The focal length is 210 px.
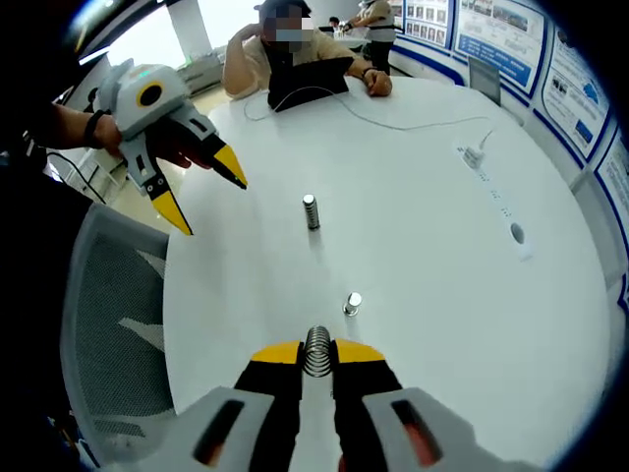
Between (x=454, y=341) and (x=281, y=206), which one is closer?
(x=454, y=341)

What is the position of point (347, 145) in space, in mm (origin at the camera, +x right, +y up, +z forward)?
(53, 182, 346)

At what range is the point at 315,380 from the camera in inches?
7.35

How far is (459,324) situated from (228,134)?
22.53 inches

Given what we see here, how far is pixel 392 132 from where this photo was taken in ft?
1.182

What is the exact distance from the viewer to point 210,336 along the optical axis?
213mm

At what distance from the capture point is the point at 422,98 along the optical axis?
44.6 cm

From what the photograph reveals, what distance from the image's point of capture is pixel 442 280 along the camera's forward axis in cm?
22.2

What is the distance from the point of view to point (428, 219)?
262mm

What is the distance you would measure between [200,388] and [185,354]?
0.050 metres

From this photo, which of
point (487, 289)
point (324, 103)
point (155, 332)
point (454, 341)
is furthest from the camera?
point (324, 103)

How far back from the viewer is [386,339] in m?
0.200

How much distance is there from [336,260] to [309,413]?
0.604 feet

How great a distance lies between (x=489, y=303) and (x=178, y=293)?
1.418 ft

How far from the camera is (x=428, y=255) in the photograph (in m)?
0.239

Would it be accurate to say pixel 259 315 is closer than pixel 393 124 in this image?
Yes

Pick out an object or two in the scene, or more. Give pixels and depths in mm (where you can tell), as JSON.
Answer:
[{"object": "bare pin", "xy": [352, 302], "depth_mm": 169}, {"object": "spring", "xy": [316, 349]}]

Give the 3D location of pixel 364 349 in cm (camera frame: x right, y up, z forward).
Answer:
(2.2, -4.9, 8.7)
